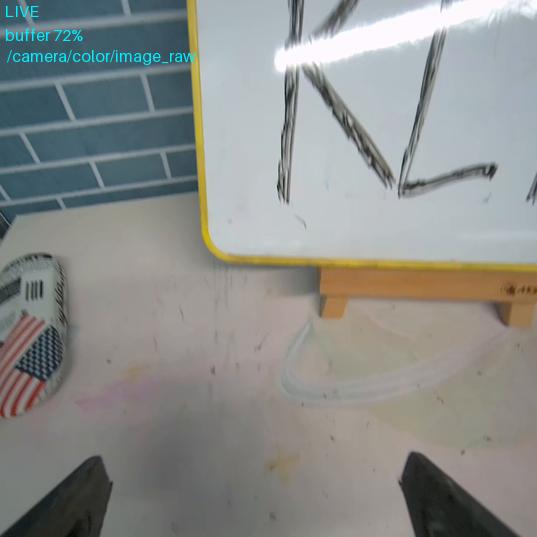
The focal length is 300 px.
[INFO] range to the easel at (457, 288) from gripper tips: 7.8 inches
